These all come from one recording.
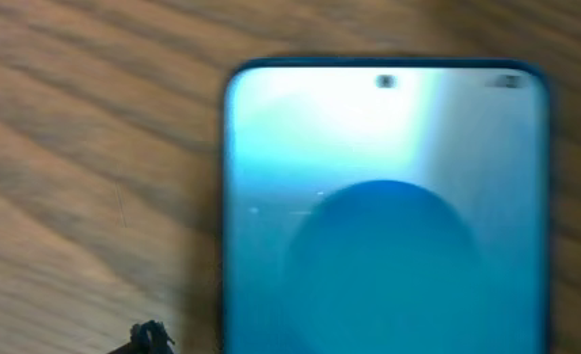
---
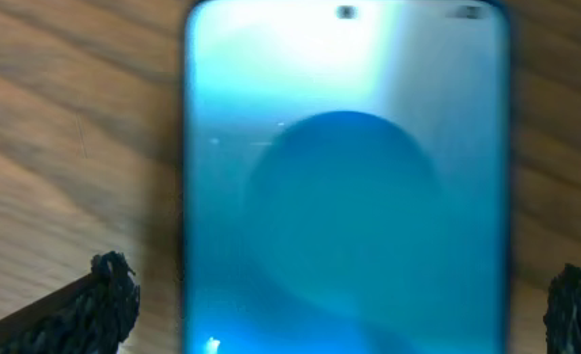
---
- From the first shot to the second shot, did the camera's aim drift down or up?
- down
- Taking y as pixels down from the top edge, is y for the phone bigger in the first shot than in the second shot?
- yes
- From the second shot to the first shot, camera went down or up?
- up
